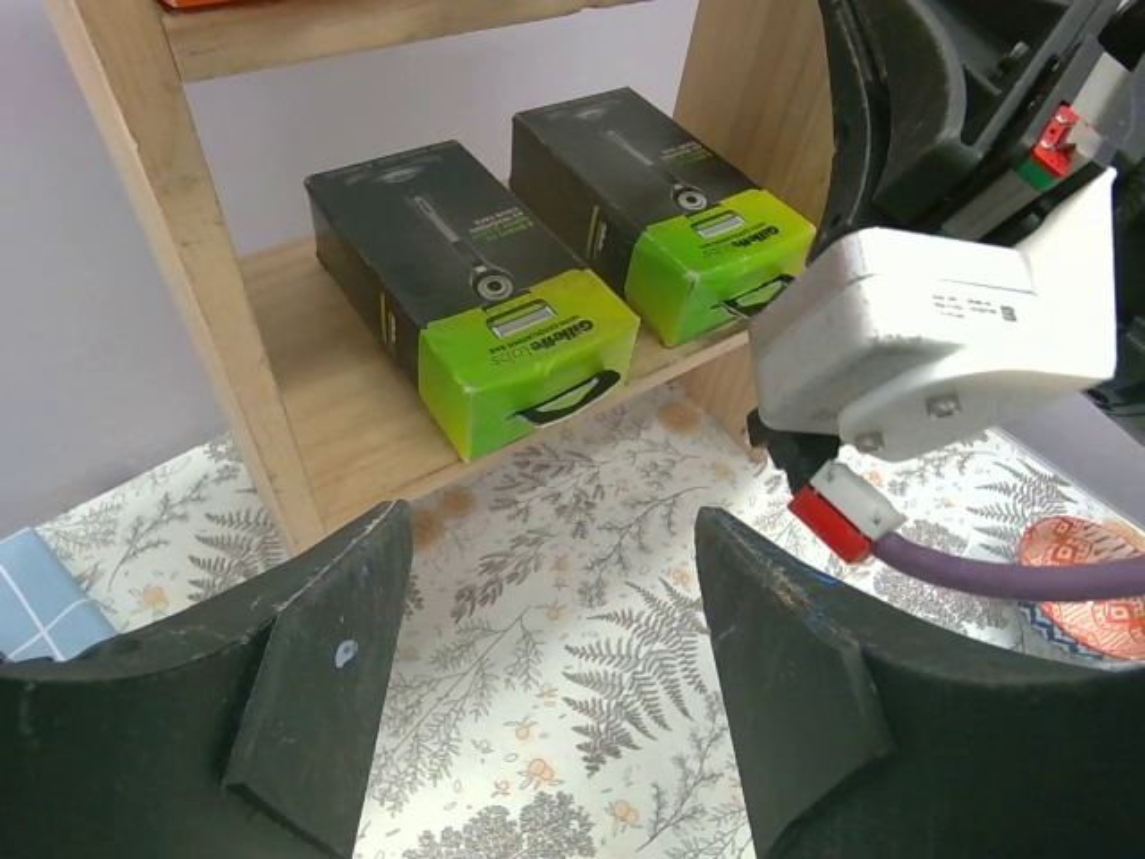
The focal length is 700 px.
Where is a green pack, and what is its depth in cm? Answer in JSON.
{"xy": [510, 339], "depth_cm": 32.8}
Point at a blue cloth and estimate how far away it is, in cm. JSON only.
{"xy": [49, 618], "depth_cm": 48.2}
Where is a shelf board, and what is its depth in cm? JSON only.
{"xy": [371, 446], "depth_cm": 34.4}
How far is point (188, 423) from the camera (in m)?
0.576
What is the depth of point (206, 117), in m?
0.457
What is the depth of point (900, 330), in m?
0.119
